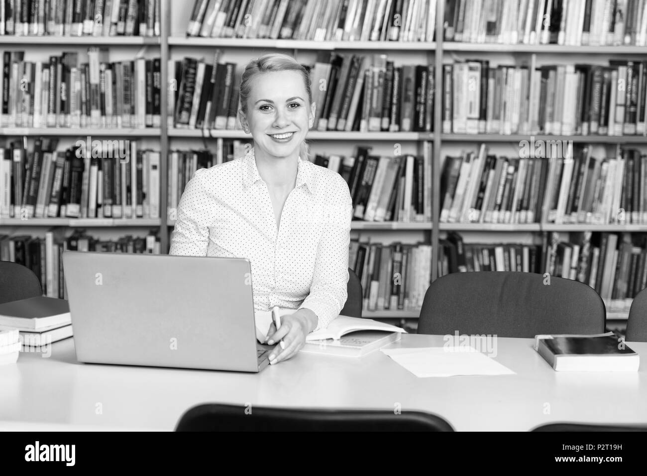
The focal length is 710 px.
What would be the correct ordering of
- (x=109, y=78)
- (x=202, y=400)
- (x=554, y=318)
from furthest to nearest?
(x=109, y=78)
(x=554, y=318)
(x=202, y=400)

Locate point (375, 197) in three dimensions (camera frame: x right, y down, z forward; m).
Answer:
(0.23, -0.18, 3.10)

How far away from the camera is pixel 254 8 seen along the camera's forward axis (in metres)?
2.97

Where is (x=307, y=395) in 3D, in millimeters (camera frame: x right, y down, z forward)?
(-25, 254, 1147)

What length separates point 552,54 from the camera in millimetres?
3238

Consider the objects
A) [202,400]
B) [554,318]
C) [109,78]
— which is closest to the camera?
[202,400]

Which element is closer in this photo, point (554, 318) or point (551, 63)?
point (554, 318)

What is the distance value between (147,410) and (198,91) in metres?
2.15

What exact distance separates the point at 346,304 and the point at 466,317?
34 cm

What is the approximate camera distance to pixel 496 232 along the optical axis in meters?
3.36

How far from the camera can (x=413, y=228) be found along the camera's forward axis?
310 centimetres

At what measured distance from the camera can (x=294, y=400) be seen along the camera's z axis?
113 centimetres

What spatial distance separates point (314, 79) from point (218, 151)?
20.2 inches

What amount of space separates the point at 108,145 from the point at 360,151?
1110 millimetres

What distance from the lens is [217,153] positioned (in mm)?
3088

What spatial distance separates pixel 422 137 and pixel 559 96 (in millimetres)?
610

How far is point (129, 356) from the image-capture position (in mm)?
1265

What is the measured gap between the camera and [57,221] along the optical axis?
3037 millimetres

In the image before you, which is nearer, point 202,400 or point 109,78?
point 202,400

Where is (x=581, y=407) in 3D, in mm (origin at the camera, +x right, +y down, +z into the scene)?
(406, 266, 1120)

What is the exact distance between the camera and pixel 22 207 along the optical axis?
3033mm

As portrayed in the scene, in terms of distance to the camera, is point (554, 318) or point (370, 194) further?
point (370, 194)

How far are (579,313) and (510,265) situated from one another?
4.65 feet
